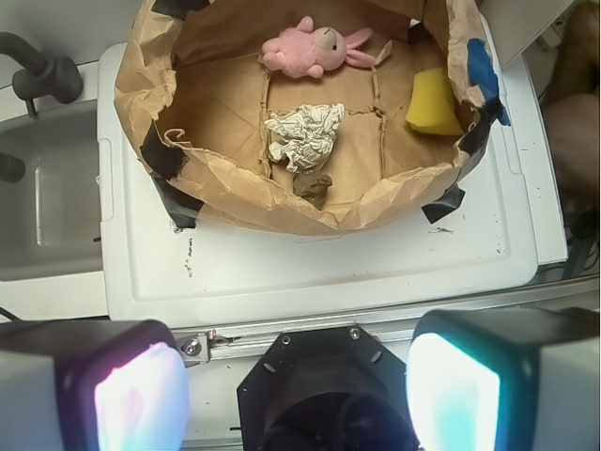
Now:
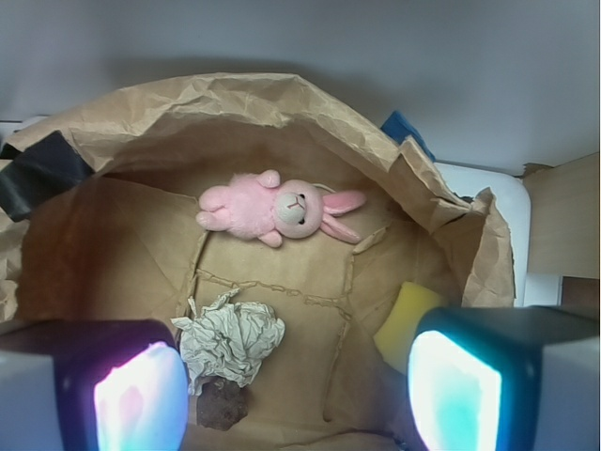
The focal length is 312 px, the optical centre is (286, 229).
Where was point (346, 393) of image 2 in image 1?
[397, 166]
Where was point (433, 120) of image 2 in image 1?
out of view
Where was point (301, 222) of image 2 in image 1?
[334, 47]
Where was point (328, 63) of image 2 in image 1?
out of view
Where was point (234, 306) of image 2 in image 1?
[305, 106]
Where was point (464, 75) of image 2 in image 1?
out of view
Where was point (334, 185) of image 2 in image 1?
[348, 33]
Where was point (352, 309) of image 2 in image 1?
[384, 108]
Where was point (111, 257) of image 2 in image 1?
[201, 119]
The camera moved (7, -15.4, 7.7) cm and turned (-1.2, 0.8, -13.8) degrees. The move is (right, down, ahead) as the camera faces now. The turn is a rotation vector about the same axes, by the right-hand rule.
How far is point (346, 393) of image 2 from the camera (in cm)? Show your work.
Same point in image 1: (397, 166)
Lens distortion: small
Without the rotation = (397, 166) rotated by (1.2, -0.8, 13.8) degrees = (405, 187)
Parallax in y = 187 - 393 = -206 px
Pixels from centre = 187 - 229 = -42 px
Depth = (focal length * move down - pixels from centre * move ahead) / parallax = (312 * (-15.4) - (-42) * 7.7) / (-206) = (-4804.8 - (-323.4)) / (-206) = -4481.4 / (-206) = 21.8 cm
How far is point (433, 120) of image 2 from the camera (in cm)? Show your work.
Same point in image 1: out of view, so can't triangulate
Estimated depth ≈ 18.3 cm
